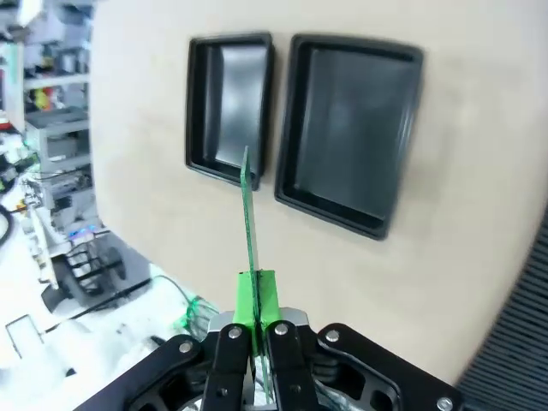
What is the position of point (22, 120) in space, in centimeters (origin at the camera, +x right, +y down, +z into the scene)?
(-162.5, -58.9, 143.7)

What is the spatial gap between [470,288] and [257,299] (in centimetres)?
26.3

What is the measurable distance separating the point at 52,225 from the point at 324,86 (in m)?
3.12

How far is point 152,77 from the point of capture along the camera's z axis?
477mm

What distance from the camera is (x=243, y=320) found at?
11.0 cm

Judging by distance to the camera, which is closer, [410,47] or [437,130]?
[410,47]

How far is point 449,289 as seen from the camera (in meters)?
0.29

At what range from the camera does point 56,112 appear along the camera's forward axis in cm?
223.0

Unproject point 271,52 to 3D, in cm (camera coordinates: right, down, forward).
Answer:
(-0.6, -17.8, 31.3)

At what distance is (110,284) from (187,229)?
338.2 centimetres

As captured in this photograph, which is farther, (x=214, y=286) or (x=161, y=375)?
(x=214, y=286)

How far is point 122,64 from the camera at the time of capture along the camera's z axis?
1.727 feet

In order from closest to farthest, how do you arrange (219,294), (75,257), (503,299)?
(503,299)
(219,294)
(75,257)

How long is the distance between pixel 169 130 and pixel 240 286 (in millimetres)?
425

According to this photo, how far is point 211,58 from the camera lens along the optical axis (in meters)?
0.39

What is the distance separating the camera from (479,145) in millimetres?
237

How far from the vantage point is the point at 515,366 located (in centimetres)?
23.1

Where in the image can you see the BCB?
(249, 218)
